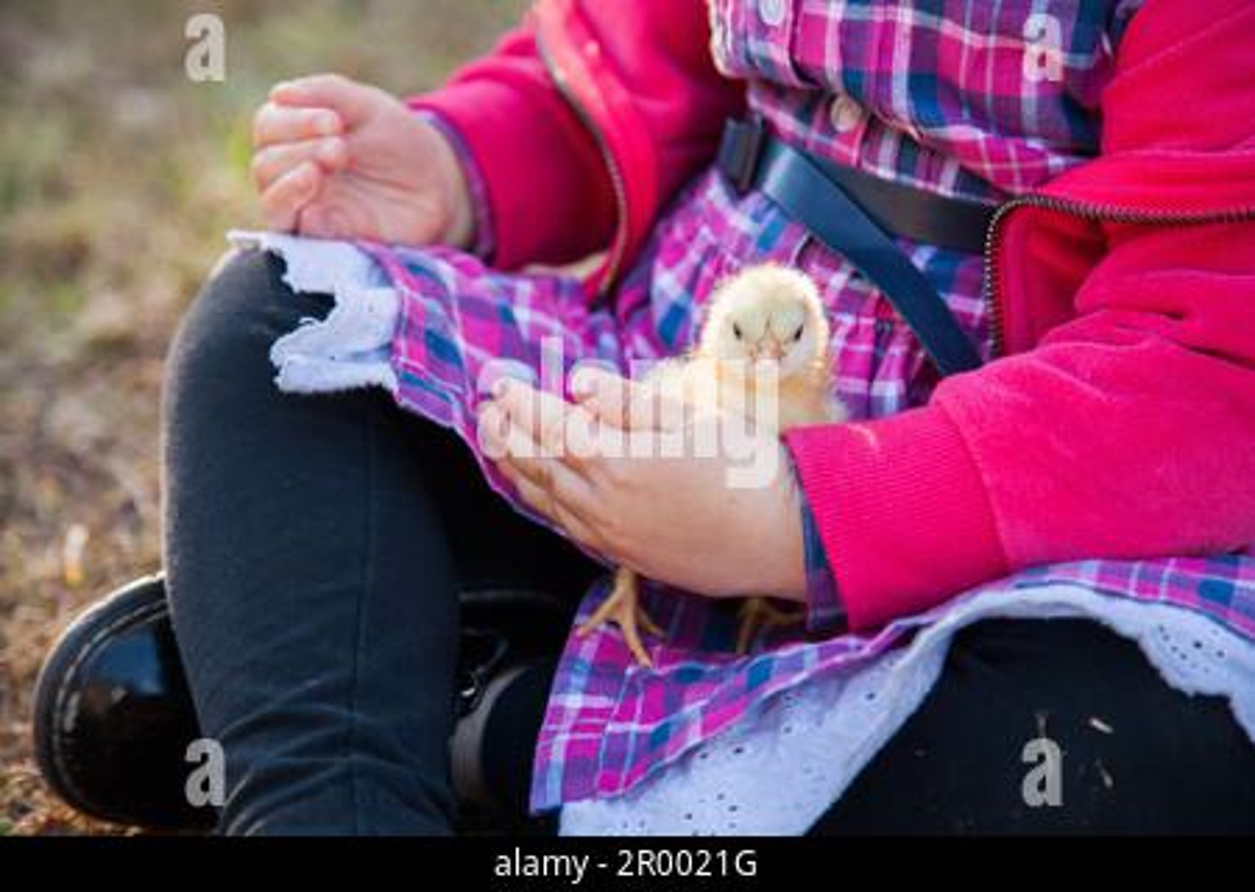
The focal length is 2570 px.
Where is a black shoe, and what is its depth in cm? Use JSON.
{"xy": [151, 701], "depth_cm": 76.1}
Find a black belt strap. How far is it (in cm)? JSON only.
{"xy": [865, 227], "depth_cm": 75.0}
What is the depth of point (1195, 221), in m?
0.677
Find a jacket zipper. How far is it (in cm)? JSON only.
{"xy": [606, 157], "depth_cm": 84.1}
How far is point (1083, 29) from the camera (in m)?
0.704
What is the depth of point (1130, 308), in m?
0.686
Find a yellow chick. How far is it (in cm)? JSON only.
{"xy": [751, 386], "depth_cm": 73.7}
